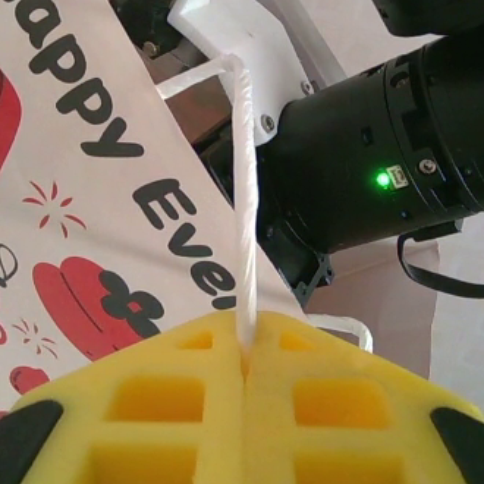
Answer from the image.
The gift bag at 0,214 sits 0.133 m from the gripper's fingertips.
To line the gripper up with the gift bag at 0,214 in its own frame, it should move 0.086 m to the left and 0.040 m down.
